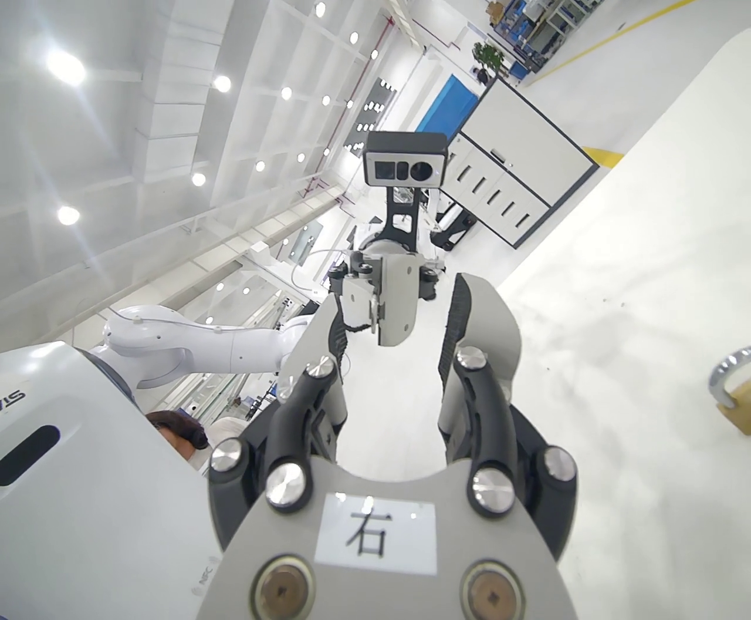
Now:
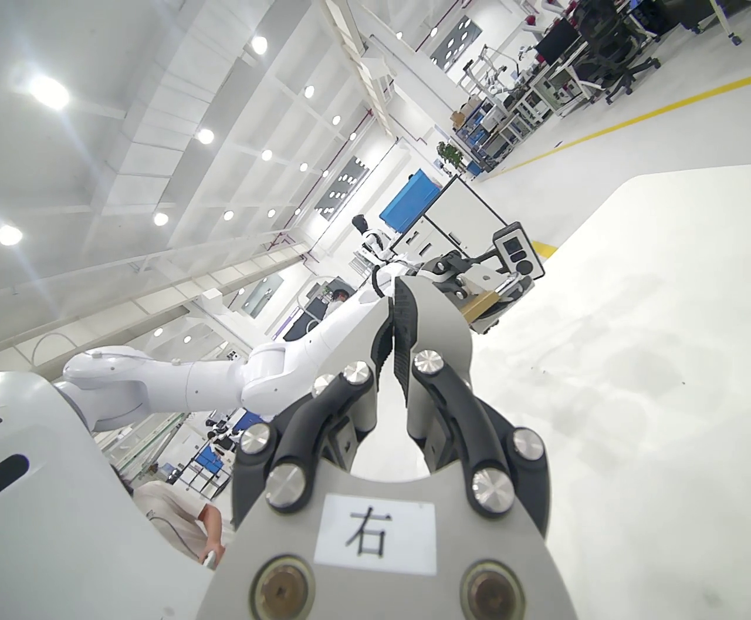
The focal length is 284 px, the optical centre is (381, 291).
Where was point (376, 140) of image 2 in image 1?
[401, 54]
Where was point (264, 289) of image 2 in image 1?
[307, 236]
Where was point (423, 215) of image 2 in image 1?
[460, 131]
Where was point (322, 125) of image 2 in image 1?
[339, 48]
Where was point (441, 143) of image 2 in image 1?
[477, 45]
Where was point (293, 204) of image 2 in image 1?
[321, 144]
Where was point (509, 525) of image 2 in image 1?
on the gripper
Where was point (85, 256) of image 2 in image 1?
[138, 226]
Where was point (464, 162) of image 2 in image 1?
[506, 64]
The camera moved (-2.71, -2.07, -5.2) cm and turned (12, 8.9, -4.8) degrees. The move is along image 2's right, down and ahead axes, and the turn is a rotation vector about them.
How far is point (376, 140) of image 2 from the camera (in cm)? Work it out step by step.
In image 1: (401, 54)
Lens distortion: small
Corrected for the turn = (401, 54) rotated by (-12, -8.9, 4.8) degrees = (372, 142)
Disparity in x = 372 - 376 = -4 px, too small to triangulate
Depth ≈ 566.3 cm
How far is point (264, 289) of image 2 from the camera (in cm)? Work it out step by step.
In image 1: (307, 236)
Lens distortion: small
Corrected for the turn = (307, 236) rotated by (-12, -8.9, 4.8) degrees = (262, 287)
Disparity in x = 262 - 264 = -2 px, too small to triangulate
Depth ≈ 556.2 cm
